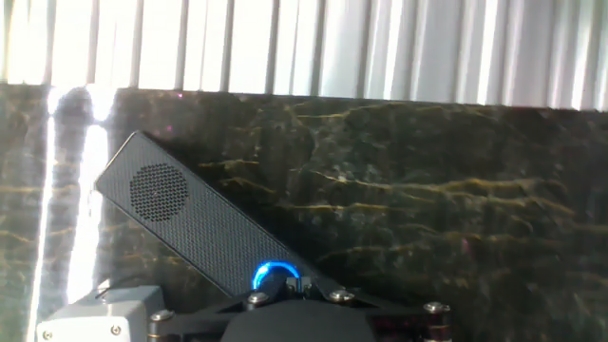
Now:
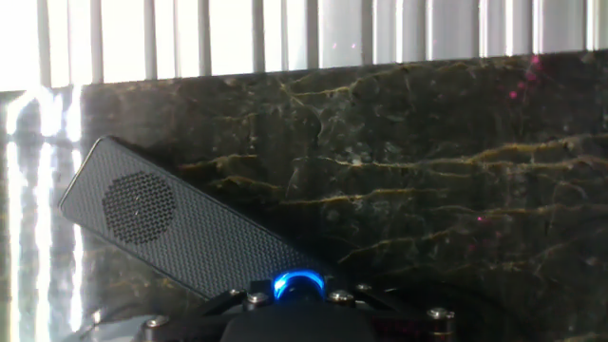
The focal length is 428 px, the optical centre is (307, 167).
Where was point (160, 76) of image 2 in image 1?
[185, 88]
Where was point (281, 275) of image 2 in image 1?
[264, 263]
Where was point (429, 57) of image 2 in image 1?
[413, 98]
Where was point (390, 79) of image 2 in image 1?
[378, 112]
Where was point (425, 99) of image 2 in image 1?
[405, 132]
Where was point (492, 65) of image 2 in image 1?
[466, 111]
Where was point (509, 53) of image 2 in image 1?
[482, 103]
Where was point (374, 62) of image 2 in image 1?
[365, 96]
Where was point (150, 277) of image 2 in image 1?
[158, 254]
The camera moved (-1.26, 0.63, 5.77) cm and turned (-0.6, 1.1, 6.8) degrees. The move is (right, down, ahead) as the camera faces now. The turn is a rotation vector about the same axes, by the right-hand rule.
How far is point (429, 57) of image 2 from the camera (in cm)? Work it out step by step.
Same point in image 1: (413, 98)
Lens distortion: small
With the camera's turn undone = (413, 98) rotated by (0.6, -1.1, -6.8) degrees = (395, 82)
Shift in x = 395 - 429 = -34 px
Pixels from centre = 395 - 307 = 88 px
Depth = (focal length · move right - pixels from centre · move ahead) / shift = (428 · (-1.26) - 88 · 5.77) / (-34) = (-539.28 - 507.76) / (-34) = -1047.04 / (-34) = 30.8 cm
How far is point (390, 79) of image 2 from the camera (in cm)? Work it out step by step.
Same point in image 1: (378, 112)
Lens distortion: small
With the camera's turn undone = (378, 112) rotated by (0.6, -1.1, -6.8) degrees = (362, 100)
Shift in x = 362 - 390 = -28 px
Pixels from centre = 362 - 307 = 55 px
Depth = (focal length · move right - pixels from centre · move ahead) / shift = (428 · (-1.26) - 55 · 5.77) / (-28) = (-539.28 - 317.35) / (-28) = -856.63 / (-28) = 30.6 cm
